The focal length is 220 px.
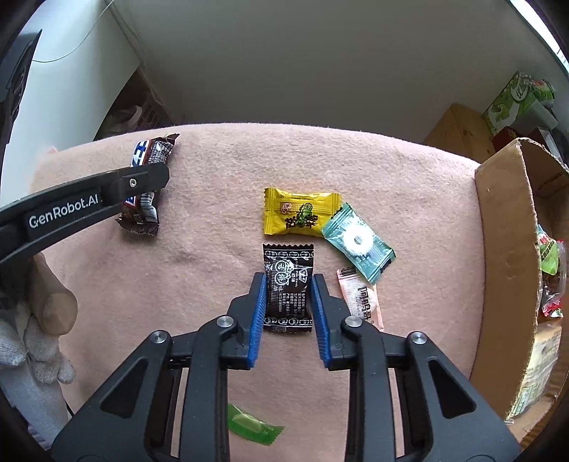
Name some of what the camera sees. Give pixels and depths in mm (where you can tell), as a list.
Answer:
- pink packet (359, 299): 117 mm
- pink blanket (199, 284): 128 mm
- cardboard box (505, 249)
- black candy packet (287, 284): 117 mm
- teal mint packet (357, 243): 123 mm
- yellow candy (299, 215): 125 mm

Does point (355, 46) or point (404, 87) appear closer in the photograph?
point (355, 46)

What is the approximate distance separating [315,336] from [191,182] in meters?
0.132

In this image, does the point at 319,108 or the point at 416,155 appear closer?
the point at 416,155

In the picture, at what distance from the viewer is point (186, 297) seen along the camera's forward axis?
127mm

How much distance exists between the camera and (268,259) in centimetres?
12.1

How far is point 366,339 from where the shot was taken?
67 millimetres

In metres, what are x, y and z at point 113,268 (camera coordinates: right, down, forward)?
(-0.139, 0.035, 0.134)

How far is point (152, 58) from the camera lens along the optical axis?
412mm

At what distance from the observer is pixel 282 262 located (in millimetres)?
120

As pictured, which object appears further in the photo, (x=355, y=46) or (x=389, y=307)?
(x=355, y=46)

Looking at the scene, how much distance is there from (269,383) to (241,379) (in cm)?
1.8

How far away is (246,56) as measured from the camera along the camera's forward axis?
45.1 centimetres

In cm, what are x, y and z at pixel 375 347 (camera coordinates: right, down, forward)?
(3.1, 4.2, 6.2)

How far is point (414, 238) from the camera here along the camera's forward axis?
0.126 metres

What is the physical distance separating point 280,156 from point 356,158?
5.2 centimetres

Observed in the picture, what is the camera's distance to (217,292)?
0.415 feet

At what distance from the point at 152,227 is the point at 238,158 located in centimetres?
7.9
